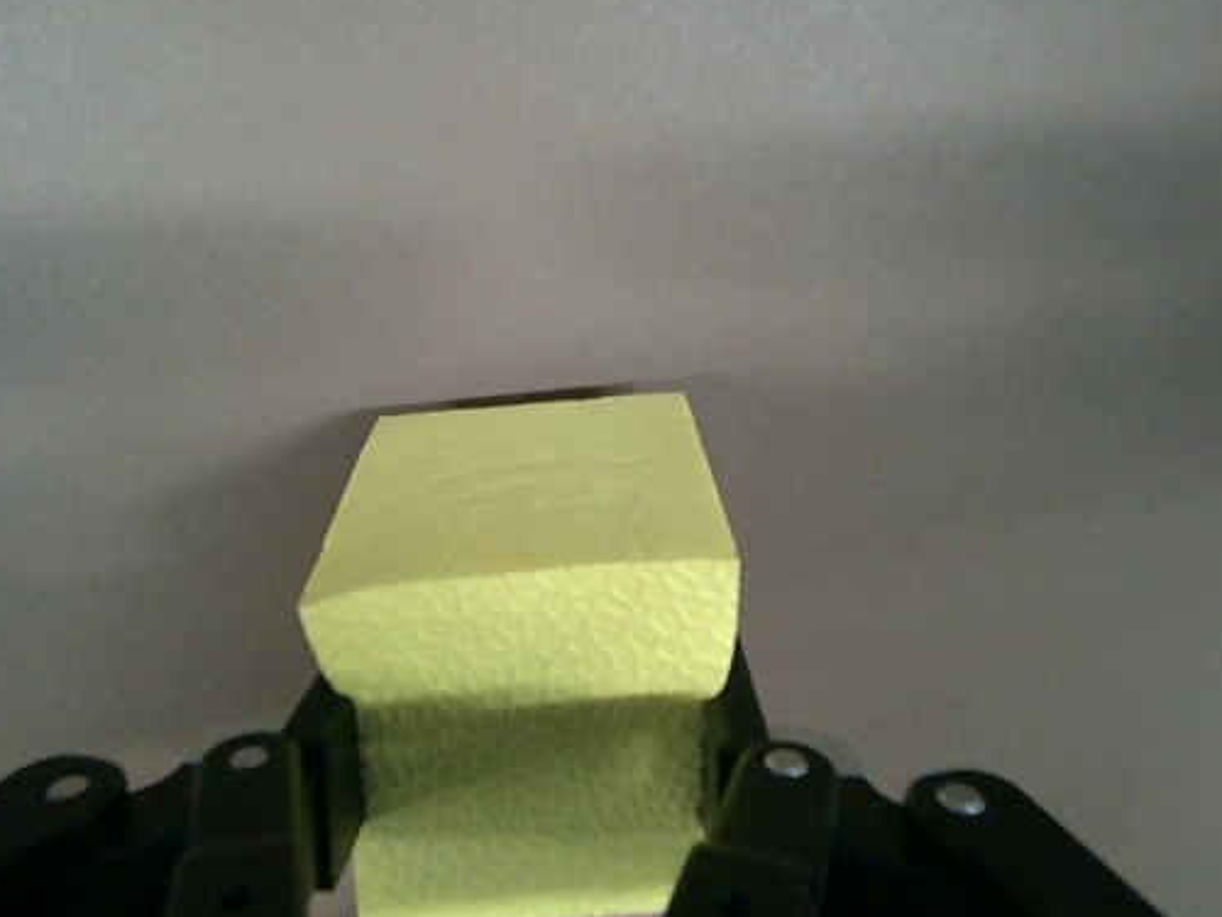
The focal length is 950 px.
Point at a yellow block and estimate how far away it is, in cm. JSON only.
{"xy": [521, 600], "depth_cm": 12.9}
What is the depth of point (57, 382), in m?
0.190
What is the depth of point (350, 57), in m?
0.183
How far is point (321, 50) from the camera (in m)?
0.182
